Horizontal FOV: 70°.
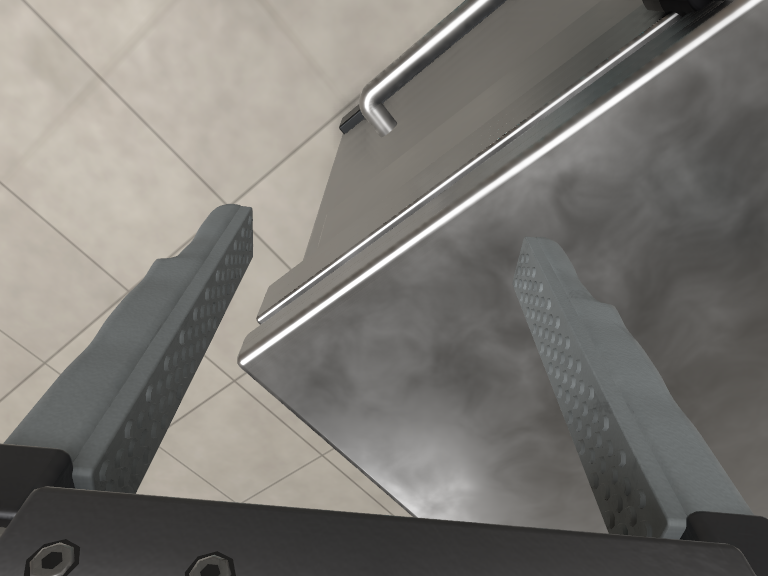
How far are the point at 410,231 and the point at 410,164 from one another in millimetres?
202

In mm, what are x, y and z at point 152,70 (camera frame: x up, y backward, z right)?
(490, -1234, -521)

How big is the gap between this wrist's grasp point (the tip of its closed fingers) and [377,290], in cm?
30.3

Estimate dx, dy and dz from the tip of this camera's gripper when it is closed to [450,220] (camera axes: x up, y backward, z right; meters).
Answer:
(0.041, -0.270, 0.052)

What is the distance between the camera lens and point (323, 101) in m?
1.26

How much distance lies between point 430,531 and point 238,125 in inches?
52.92

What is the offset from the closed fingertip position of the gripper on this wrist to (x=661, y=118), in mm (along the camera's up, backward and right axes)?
(110, -228, 200)

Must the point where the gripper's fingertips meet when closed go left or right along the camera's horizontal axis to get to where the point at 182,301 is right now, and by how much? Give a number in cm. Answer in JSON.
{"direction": "left", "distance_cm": 4.3}

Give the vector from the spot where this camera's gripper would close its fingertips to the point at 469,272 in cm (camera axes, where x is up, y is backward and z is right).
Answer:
(0.0, -29.3, 7.1)

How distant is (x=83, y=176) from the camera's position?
1360 millimetres

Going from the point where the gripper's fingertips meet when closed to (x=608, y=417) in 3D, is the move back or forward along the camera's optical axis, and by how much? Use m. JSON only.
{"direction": "back", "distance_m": 0.068}

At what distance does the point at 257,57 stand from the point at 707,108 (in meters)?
1.04

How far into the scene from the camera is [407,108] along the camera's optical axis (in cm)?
94.8

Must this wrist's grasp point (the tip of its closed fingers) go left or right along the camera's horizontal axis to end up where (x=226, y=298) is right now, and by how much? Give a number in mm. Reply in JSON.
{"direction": "left", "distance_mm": 41}

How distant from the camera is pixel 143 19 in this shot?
3.881ft

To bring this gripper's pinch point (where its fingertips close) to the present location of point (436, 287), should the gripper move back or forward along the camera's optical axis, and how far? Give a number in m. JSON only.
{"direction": "forward", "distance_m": 0.300}

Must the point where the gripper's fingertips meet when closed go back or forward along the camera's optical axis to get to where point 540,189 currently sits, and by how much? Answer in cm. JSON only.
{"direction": "forward", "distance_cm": 25.6}

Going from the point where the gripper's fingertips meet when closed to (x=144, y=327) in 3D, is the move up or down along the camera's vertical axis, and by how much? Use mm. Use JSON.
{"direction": "down", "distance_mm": 20}

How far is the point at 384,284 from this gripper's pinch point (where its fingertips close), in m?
0.30

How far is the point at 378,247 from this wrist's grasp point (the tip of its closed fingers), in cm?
30.8
